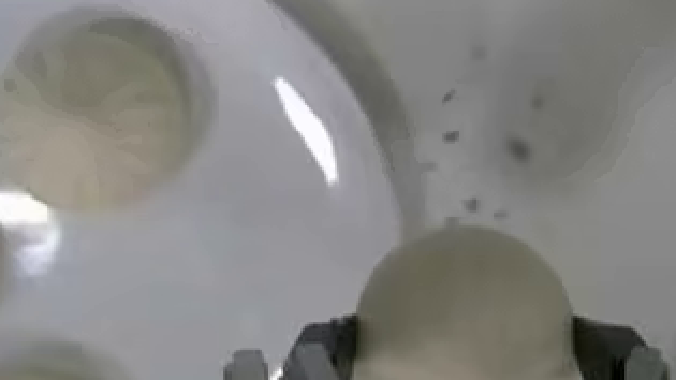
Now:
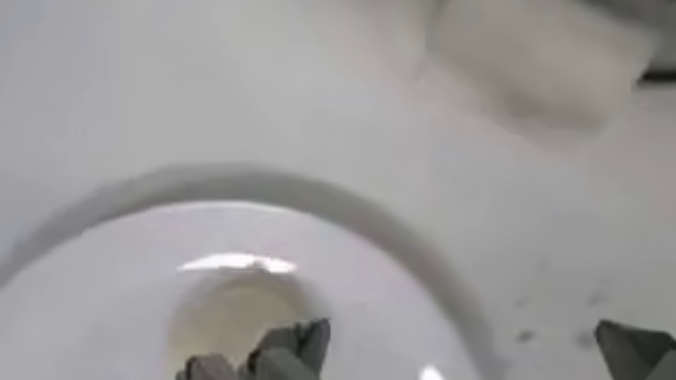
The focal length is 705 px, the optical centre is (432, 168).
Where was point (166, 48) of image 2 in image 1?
out of view
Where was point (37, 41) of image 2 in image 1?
out of view
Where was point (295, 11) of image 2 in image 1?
out of view
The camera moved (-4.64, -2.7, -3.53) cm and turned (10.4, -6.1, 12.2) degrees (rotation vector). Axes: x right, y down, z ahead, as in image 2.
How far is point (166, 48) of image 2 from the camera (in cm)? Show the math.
Match in image 1: out of view, so can't triangulate
Depth ~ 40.9 cm
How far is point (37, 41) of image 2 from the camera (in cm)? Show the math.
Match in image 1: out of view, so can't triangulate
Depth ~ 39.5 cm
